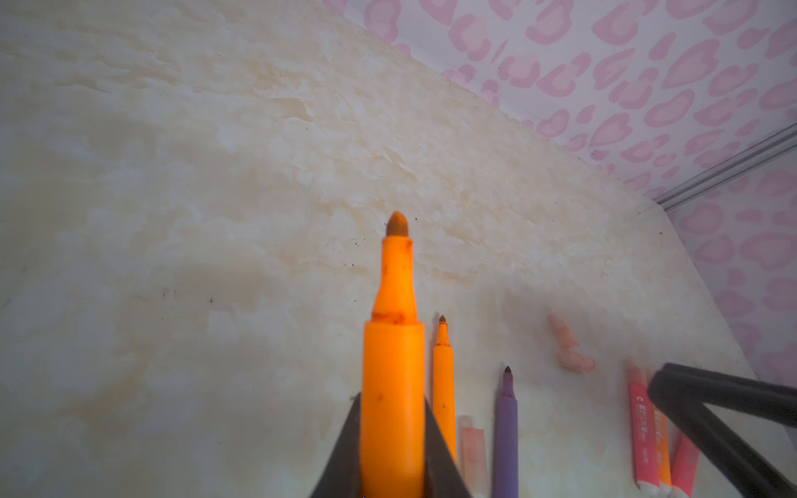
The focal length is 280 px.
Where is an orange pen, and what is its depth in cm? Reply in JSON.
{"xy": [394, 403], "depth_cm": 6.3}
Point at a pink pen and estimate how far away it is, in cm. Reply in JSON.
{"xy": [643, 433], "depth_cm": 28.4}
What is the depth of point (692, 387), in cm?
13.4
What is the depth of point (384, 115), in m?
0.342
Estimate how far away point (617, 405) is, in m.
0.301
